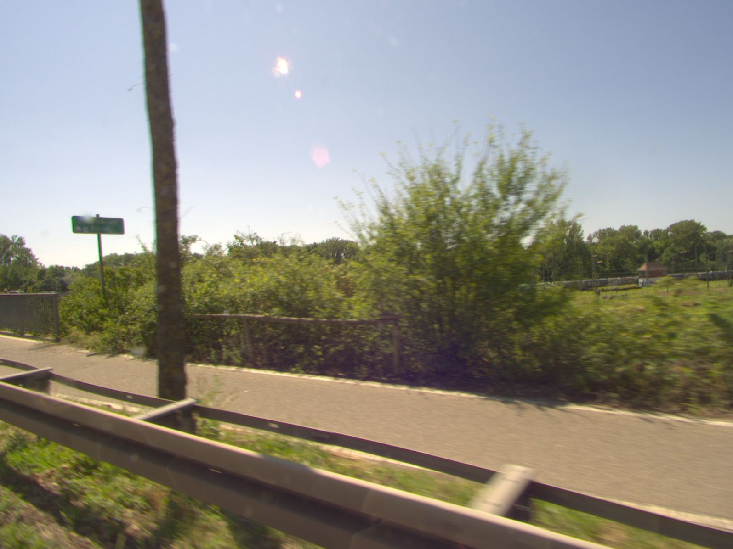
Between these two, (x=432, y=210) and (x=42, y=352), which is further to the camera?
(x=42, y=352)

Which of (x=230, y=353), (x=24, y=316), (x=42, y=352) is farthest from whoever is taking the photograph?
(x=24, y=316)

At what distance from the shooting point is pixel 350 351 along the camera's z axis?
6019 mm

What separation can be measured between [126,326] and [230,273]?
83.7 inches

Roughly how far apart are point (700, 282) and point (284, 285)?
5.91 metres

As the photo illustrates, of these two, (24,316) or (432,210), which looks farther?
(24,316)

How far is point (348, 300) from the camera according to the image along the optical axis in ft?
21.8

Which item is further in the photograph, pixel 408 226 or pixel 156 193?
pixel 408 226

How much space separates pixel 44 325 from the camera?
34.6ft

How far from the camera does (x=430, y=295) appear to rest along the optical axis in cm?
545

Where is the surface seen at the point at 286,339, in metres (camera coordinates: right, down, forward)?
(-1.22, 0.96, 6.88)

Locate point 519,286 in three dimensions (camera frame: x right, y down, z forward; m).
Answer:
(1.74, 0.14, 5.14)

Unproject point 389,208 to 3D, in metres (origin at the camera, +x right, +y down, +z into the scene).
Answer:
(0.33, -0.90, 6.40)

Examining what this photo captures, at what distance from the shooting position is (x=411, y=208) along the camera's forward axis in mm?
5833

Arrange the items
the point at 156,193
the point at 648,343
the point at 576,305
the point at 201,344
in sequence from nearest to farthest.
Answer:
the point at 156,193
the point at 648,343
the point at 576,305
the point at 201,344

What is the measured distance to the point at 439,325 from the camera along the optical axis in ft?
19.2

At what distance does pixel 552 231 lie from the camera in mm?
5715

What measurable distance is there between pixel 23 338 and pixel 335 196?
29.0ft

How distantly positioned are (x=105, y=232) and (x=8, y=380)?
395 cm

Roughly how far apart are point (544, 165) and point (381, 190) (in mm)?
2100

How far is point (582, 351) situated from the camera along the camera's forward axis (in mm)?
5572

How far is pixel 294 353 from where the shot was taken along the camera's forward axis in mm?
6384

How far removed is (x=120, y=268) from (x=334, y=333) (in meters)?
6.37
